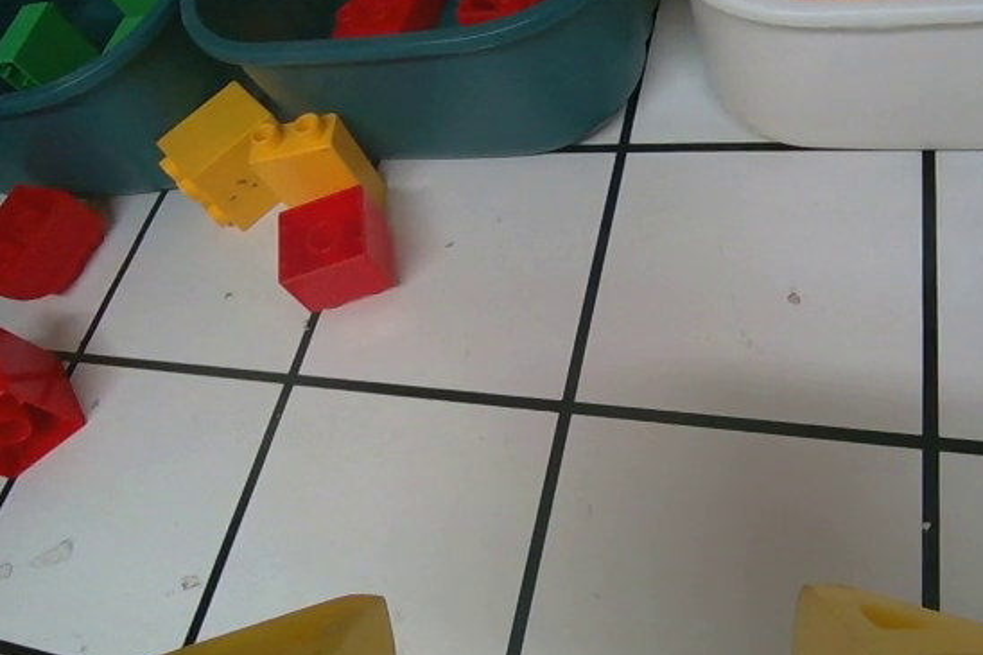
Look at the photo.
Spin the picture half a turn in its own plane. Which side of the yellow brick at 309,158 is the green brick at 42,45 on then, right or left?
[A] left
[B] right
B
If a scanner swept across the photo starting from its left edge, which would it reach first, the yellow brick at 309,158 or the green brick at 42,45?
[A] the yellow brick
[B] the green brick
B
If this image loads line by line from the bottom up, which of the green brick at 42,45 or the yellow brick at 309,158 appears on screen first?
[A] the yellow brick
[B] the green brick
A
Counting everything to the gripper's left as seen by the camera, is the red lego at 49,234 one of the things counted?
[A] no
[B] yes
B
